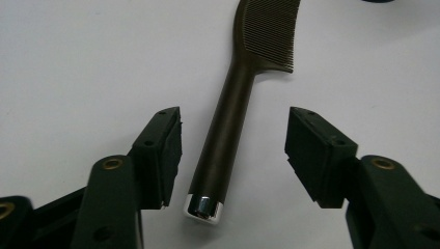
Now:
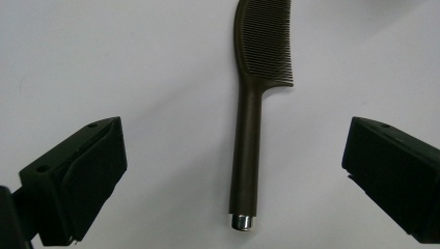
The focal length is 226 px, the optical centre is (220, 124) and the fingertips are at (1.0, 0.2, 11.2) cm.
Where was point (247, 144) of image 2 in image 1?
[227, 115]
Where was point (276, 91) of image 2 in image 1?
[273, 77]
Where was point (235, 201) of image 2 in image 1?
[199, 179]
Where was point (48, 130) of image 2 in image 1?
out of view
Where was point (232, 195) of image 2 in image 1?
[198, 171]
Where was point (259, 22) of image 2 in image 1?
[265, 9]
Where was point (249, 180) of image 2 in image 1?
[223, 155]
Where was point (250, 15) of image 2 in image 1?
[256, 1]
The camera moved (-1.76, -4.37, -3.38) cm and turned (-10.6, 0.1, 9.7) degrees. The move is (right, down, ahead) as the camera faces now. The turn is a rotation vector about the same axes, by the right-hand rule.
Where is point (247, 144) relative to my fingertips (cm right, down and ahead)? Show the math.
In image 1: (227, 115)
Lens distortion: small
With the camera's turn undone = (227, 115) rotated by (10.6, -0.1, -9.7) degrees = (222, 71)
Disparity in y = 71 - 144 = -73 px
Pixels from centre = 71 - 124 = -53 px
Depth = (focal length * move down - pixels from centre * move ahead) / disparity = (226 * (-4.37) - (-53) * (-3.38)) / (-73) = (-987.62 - 179.14) / (-73) = -1166.76 / (-73) = 16.0 cm
Right of the camera = (x - centre x) * depth / focal length = (247 - 220) * 16.0 / 226 = 1.9 cm
Down from the camera = (y - centre y) * depth / focal length = (144 - 124) * 16.0 / 226 = 1.4 cm
Offset = (right, down, depth) - fingertips = (1.9, 1.4, 16.0) - (1.0, 0.2, 11.2) = (0.9, 1.2, 4.8) cm
Would closing now pinch that exact spot? no
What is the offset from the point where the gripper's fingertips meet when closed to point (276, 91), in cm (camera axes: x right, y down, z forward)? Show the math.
In image 1: (273, 77)
Lens distortion: small
With the camera's turn undone = (273, 77) rotated by (10.6, -0.1, -9.7) degrees = (263, 22)
Disparity in y = 22 - 91 = -69 px
Pixels from centre = 22 - 124 = -102 px
Depth = (focal length * move down - pixels from centre * move ahead) / disparity = (226 * (-4.37) - (-102) * (-3.38)) / (-69) = (-987.62 - 344.76) / (-69) = -1332.38 / (-69) = 19.3 cm
Right of the camera = (x - centre x) * depth / focal length = (276 - 220) * 19.3 / 226 = 4.8 cm
Down from the camera = (y - centre y) * depth / focal length = (91 - 124) * 19.3 / 226 = -2.8 cm
Offset = (right, down, depth) - fingertips = (4.8, -2.8, 19.3) - (1.0, 0.2, 11.2) = (3.8, -3.0, 8.1) cm
Would closing now pinch that exact spot? no
